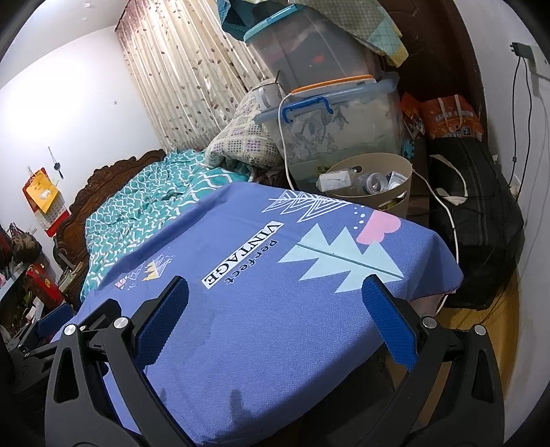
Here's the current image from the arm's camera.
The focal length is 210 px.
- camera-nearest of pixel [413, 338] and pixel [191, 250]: pixel [413, 338]
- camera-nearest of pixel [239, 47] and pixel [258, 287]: pixel [258, 287]
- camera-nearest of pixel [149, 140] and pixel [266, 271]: pixel [266, 271]
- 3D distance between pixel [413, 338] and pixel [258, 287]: 220 mm
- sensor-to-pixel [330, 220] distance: 310 mm
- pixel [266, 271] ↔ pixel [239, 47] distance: 1438 mm
